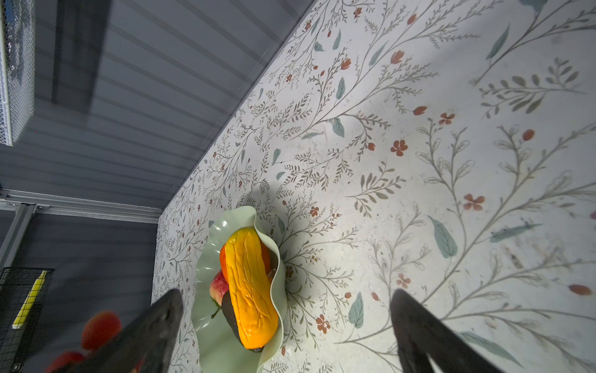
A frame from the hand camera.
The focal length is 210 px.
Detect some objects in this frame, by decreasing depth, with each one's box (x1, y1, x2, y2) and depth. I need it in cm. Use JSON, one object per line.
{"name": "red peach", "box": [209, 270, 229, 306], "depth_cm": 33.2}
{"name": "pale green bowl", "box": [191, 206, 287, 373], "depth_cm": 30.6}
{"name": "dark green avocado", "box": [221, 290, 263, 352], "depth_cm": 29.6}
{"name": "yellow orange squash", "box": [224, 227, 278, 349], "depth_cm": 21.2}

